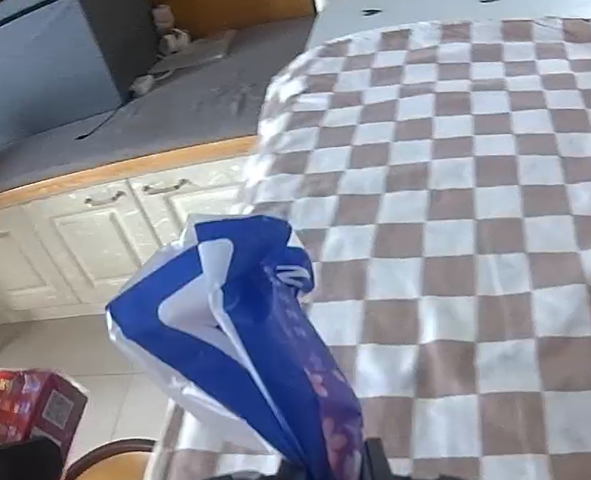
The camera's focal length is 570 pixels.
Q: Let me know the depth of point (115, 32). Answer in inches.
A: approx. 51.7 in
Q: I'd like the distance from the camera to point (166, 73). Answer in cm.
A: approx. 141.5 cm
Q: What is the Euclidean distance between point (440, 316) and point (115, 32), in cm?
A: approx. 124.2 cm
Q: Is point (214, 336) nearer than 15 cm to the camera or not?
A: yes
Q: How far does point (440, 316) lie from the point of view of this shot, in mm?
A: approx. 354 mm
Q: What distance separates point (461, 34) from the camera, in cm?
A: approx. 64.4 cm
